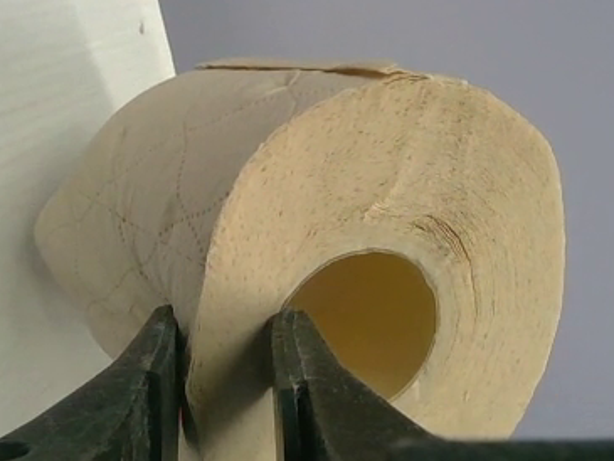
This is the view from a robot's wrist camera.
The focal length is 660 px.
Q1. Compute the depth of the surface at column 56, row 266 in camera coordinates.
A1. 8.2 in

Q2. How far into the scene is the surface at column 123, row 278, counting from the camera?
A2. 6.4 in

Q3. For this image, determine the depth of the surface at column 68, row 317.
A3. 9.3 in

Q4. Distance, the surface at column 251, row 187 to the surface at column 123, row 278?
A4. 2.2 in

